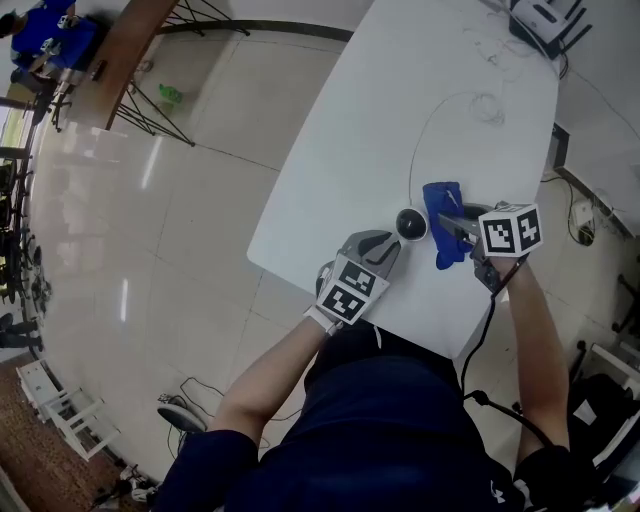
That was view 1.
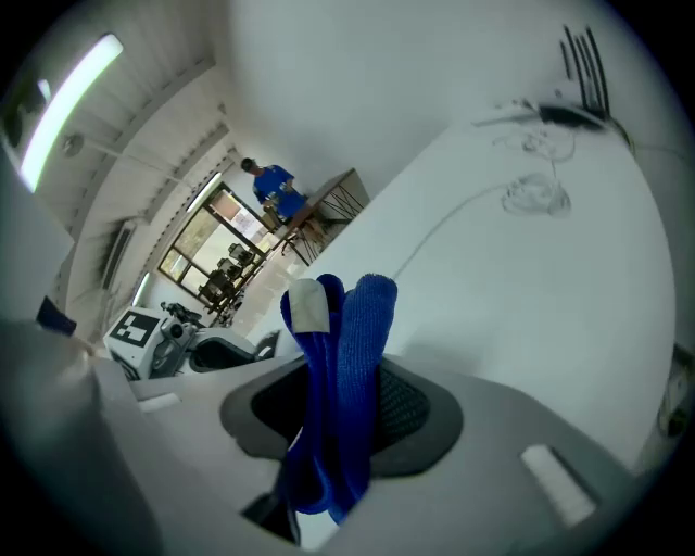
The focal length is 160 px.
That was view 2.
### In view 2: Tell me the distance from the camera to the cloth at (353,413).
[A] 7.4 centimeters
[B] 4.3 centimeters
A

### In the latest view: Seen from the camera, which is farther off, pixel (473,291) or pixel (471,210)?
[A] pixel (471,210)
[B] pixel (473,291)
A

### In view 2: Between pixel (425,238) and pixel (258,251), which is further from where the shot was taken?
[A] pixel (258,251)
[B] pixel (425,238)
A

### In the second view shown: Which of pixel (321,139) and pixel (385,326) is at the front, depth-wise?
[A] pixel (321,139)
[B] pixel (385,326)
B

